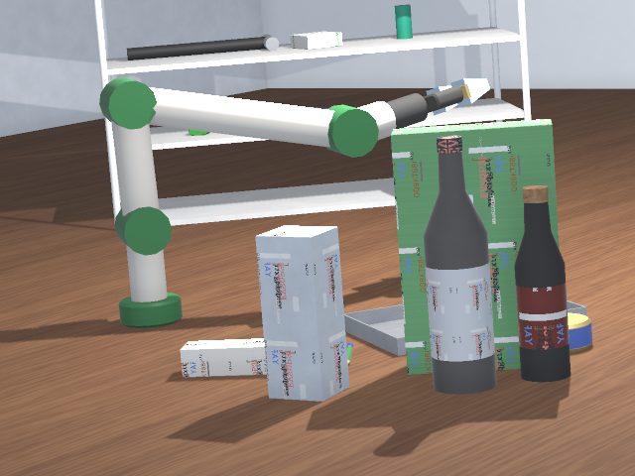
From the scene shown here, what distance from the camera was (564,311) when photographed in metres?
2.245

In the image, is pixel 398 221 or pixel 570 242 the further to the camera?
pixel 570 242

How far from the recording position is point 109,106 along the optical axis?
8.730 ft

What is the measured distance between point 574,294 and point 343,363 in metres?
0.567

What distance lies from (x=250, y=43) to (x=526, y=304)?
1.636 metres

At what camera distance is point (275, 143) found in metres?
4.803

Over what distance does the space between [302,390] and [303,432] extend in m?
0.141

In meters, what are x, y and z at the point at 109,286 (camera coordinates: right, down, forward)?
(-0.338, 0.078, 3.061)

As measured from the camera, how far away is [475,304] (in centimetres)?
220.6

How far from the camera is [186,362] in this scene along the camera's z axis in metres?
2.403

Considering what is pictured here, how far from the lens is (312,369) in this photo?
2233 mm

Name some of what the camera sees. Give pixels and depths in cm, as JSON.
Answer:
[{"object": "box", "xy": [303, 312], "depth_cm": 222.5}]

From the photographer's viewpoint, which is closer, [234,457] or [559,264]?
[234,457]

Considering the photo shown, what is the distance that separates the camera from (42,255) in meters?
3.402

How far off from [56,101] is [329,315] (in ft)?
11.488

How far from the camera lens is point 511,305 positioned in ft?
7.555

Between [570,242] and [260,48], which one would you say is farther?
[260,48]

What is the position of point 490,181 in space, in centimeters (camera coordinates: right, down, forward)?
(20.9, -6.8, 227.8)
